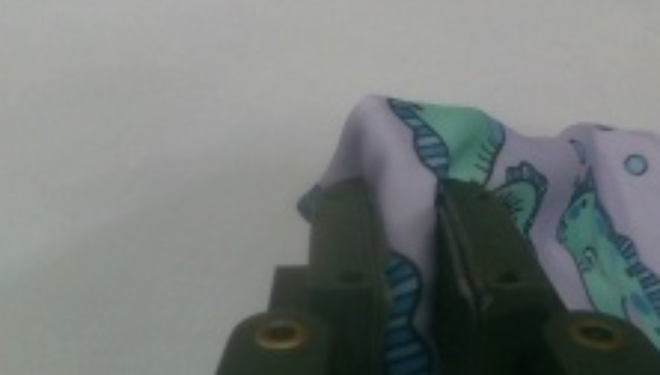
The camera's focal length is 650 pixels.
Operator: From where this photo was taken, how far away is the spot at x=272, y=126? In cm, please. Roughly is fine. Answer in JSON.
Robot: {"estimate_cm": 19}
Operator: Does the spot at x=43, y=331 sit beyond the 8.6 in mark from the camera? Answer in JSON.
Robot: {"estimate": false}
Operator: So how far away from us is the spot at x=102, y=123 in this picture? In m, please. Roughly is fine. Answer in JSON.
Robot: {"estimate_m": 0.17}
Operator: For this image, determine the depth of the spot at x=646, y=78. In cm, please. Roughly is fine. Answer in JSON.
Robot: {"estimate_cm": 25}
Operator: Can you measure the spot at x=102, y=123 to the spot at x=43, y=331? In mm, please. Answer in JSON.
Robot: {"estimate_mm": 60}
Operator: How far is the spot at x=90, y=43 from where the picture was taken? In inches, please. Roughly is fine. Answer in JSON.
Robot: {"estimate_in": 7}
